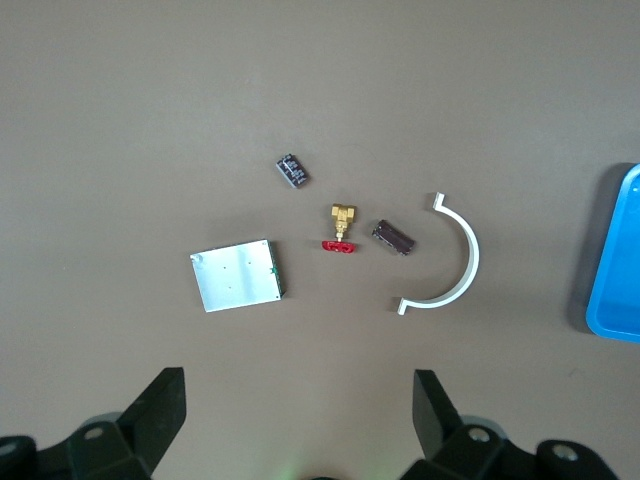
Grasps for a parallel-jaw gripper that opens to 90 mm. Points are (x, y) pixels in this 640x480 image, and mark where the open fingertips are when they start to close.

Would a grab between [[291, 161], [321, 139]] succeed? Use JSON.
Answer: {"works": false, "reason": "finger_hits_object"}

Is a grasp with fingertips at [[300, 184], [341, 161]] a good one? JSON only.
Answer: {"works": false, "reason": "finger_hits_object"}

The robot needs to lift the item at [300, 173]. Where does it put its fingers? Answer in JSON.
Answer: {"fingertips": [[282, 180], [306, 161]]}

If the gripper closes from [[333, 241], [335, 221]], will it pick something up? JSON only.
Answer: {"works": false, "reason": "finger_hits_object"}

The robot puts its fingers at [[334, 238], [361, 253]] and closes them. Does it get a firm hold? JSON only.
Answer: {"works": false, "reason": "finger_hits_object"}

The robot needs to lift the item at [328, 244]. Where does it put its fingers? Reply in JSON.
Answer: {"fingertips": [[337, 254], [340, 232]]}

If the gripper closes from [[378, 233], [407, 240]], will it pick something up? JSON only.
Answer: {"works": false, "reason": "too_narrow"}

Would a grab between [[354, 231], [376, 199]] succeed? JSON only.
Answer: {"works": false, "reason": "misses"}

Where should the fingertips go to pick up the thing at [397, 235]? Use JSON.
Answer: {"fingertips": [[384, 248], [402, 224]]}

